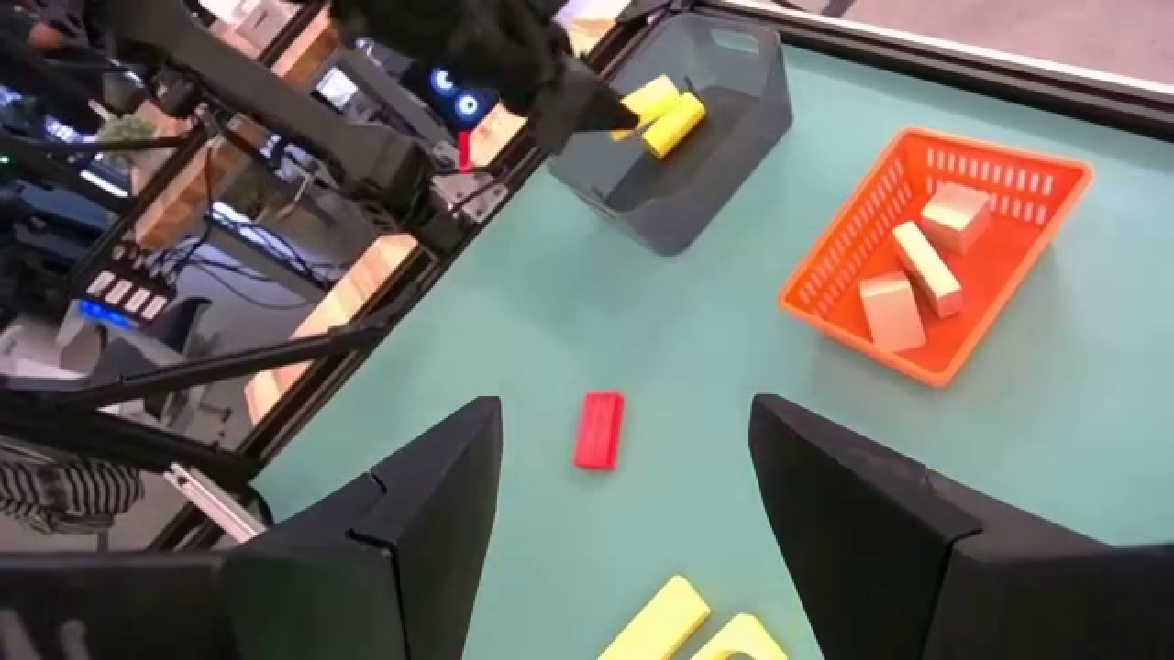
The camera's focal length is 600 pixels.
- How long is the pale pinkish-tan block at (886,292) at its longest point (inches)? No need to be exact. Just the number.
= 2
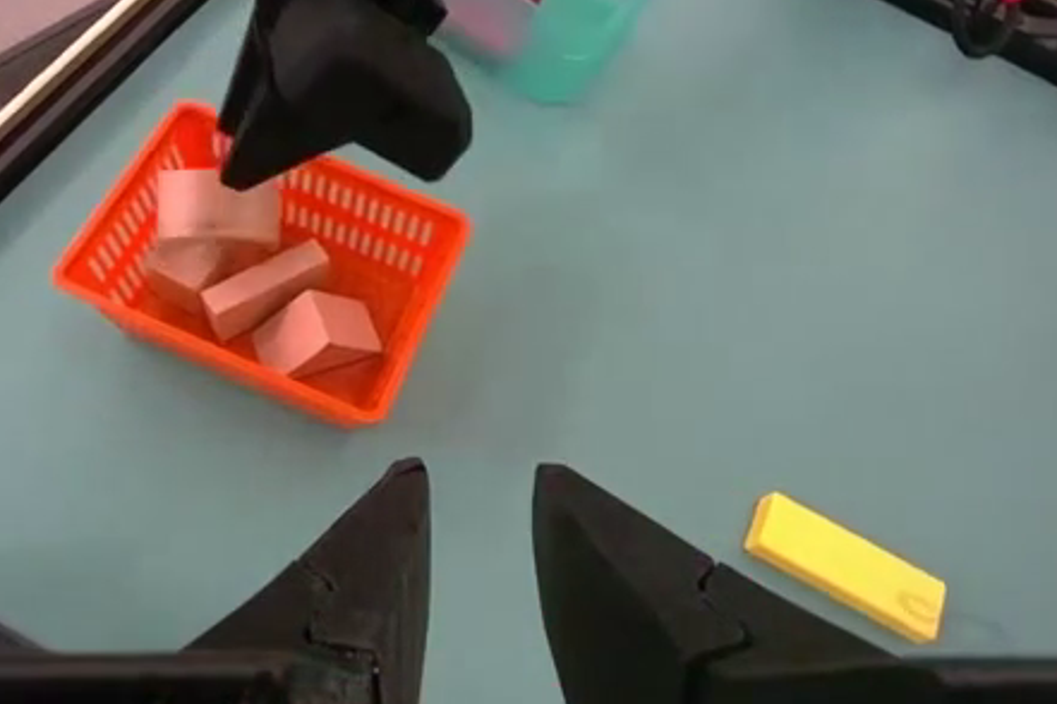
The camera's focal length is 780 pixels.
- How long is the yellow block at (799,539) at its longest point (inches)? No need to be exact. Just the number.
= 4
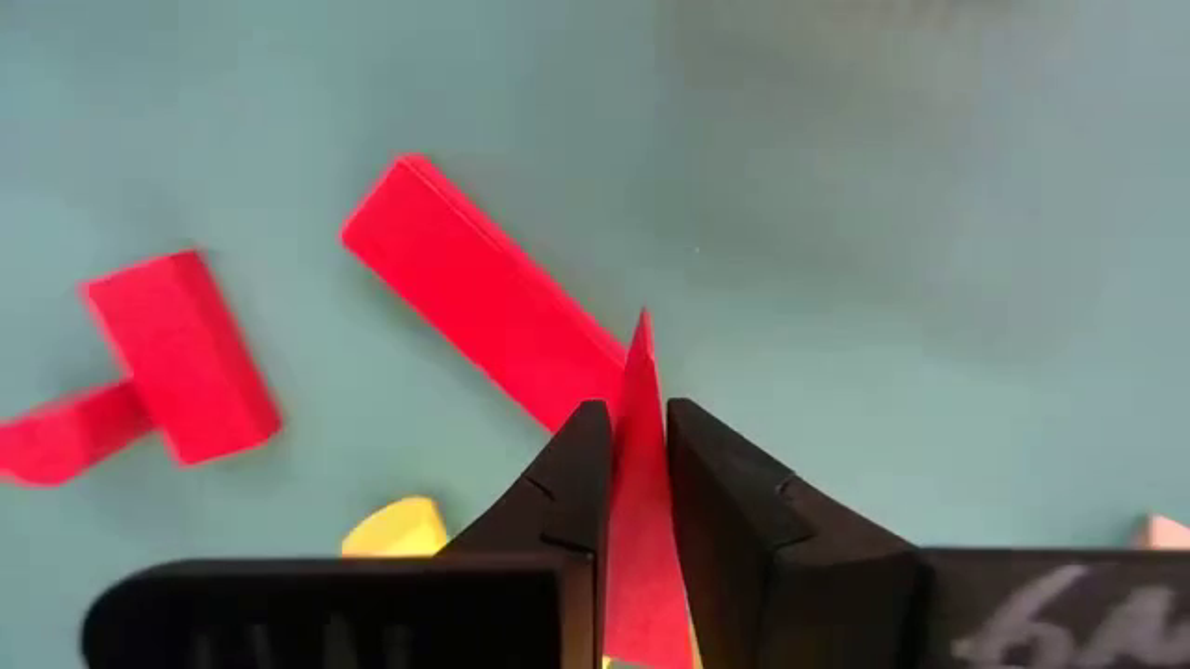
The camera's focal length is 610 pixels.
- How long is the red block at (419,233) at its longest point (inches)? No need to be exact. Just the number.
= 3
